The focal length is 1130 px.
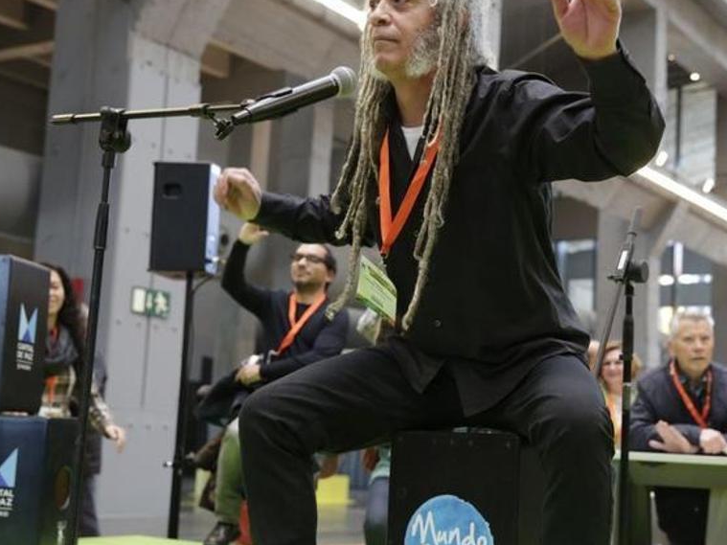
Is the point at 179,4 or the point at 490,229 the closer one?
the point at 490,229

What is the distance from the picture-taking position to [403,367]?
227 cm

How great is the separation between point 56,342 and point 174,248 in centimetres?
72

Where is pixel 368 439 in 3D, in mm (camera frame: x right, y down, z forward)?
(10, 343, 2329)

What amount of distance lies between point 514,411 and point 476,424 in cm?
16

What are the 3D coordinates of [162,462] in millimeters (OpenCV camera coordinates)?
(-1416, 1338, 8058)

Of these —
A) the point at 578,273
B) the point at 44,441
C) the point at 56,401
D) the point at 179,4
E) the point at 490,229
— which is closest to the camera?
the point at 490,229

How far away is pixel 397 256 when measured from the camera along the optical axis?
2.30 metres

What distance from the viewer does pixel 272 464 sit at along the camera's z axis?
7.21ft

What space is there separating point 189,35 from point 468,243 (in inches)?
250

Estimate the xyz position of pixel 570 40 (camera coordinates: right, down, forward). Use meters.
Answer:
(0.33, -0.37, 1.81)

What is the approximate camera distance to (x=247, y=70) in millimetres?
12868

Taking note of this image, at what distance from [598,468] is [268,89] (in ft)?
35.5

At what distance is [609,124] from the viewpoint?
1857mm

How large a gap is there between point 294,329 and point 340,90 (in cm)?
241

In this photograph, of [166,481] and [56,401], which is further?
[166,481]

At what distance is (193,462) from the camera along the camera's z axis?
5163 millimetres

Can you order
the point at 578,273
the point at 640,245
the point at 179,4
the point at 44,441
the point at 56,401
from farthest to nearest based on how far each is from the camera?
the point at 578,273 > the point at 640,245 > the point at 179,4 > the point at 56,401 > the point at 44,441

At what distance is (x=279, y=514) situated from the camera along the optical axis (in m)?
2.18

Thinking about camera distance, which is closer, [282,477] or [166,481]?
[282,477]

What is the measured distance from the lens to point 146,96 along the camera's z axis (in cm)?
792

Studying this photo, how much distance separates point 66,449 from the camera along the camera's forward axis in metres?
3.70

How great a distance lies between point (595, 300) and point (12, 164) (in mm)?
12206
